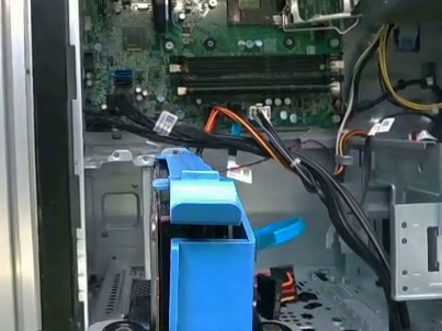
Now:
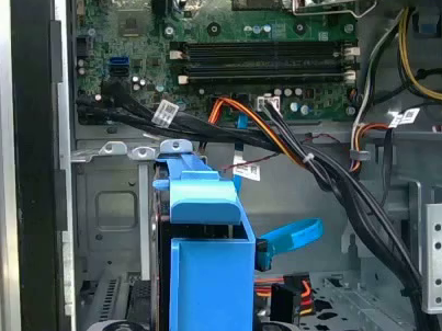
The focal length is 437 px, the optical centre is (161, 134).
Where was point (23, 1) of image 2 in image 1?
[43, 29]
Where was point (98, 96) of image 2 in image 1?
[104, 106]
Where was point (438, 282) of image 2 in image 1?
[404, 272]
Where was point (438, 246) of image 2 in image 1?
[404, 241]
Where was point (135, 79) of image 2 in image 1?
[138, 90]
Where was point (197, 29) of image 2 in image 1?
[195, 43]
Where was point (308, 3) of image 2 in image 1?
[297, 20]
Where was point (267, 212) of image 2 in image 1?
[256, 211]
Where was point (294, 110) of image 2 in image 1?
[284, 118]
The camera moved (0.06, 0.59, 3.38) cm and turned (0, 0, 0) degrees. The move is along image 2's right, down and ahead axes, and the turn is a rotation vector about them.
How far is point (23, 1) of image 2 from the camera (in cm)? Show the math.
In image 1: (43, 29)
Lens distortion: small
Without the rotation = (43, 29) rotated by (0, 0, 0) degrees = (43, 29)
Disparity in y = 29 - 1 = 28 px
Pixels from centre = 29 - 134 = -105 px
Depth = (focal length * move down - pixels from centre * move ahead) / disparity = (437 * 0.59 - (-105) * 3.38) / 28 = (257.83 - (-354.9)) / 28 = 612.73 / 28 = 21.9 cm
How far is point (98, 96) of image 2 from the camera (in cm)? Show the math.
In image 1: (104, 106)
Lens distortion: small
Without the rotation = (104, 106) rotated by (0, 0, 0) degrees = (104, 106)
Disparity in y = 106 - 96 = 10 px
Pixels from centre = 106 - 134 = -28 px
Depth = (focal length * move down - pixels from centre * move ahead) / disparity = (437 * 0.59 - (-28) * 3.38) / 10 = (257.83 - (-94.64)) / 10 = 352.47 / 10 = 35.2 cm
